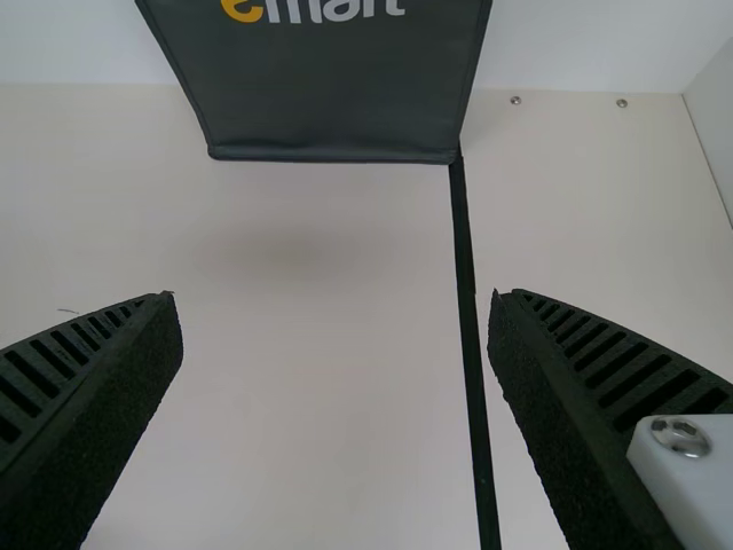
**Figure out whether the spot at (x=377, y=410) or the spot at (x=606, y=111) is nearer the camera. Answer in a sentence.**
In the depth comparison of the spot at (x=606, y=111) and the spot at (x=377, y=410), the closer one is the spot at (x=377, y=410).

**Figure out whether the spot at (x=515, y=520) or the spot at (x=559, y=237) is nearer the camera. Answer in a sentence.**
In the depth comparison of the spot at (x=559, y=237) and the spot at (x=515, y=520), the closer one is the spot at (x=515, y=520).

**Figure out whether the spot at (x=629, y=314) or the spot at (x=206, y=461) is nearer the camera. Answer in a sentence.**
In the depth comparison of the spot at (x=206, y=461) and the spot at (x=629, y=314), the closer one is the spot at (x=206, y=461).

